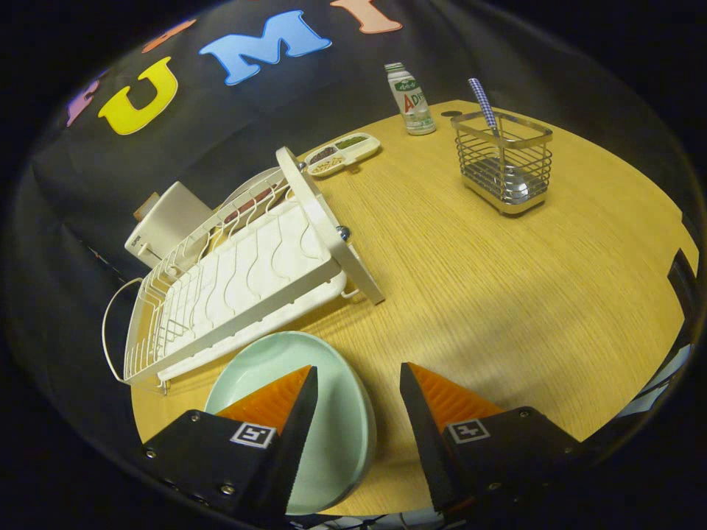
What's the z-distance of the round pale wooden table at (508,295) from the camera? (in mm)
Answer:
154 mm.
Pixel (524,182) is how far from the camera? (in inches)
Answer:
7.3 in.
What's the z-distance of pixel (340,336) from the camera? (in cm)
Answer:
19.3 cm.
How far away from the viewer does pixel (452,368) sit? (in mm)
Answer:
138 mm.
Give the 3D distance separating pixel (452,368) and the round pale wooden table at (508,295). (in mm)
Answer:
76 mm.
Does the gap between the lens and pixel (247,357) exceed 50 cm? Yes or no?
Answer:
No.
